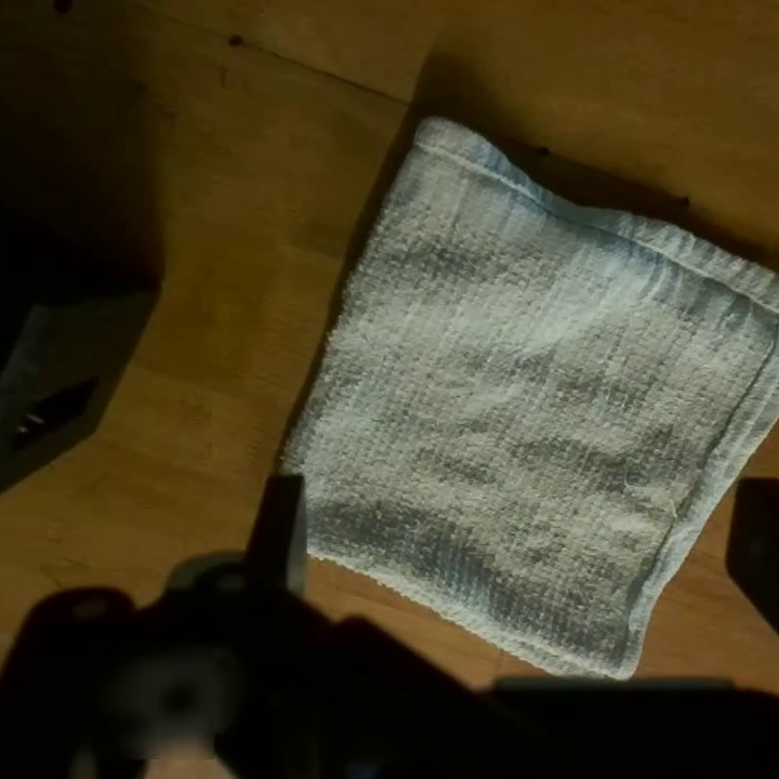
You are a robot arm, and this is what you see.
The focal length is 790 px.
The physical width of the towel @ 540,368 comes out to 0.196 m.
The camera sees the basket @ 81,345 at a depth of 0.296 m.
